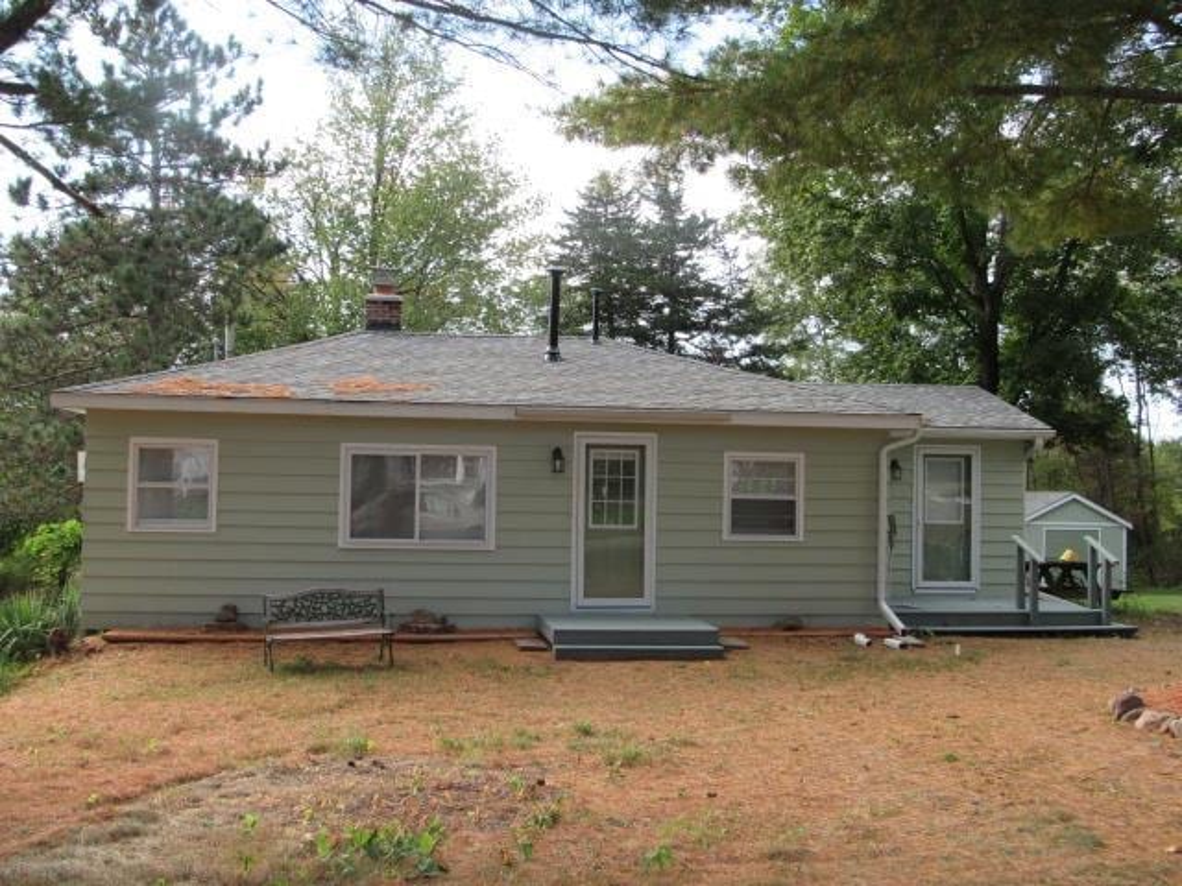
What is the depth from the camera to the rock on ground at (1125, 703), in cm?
814.8
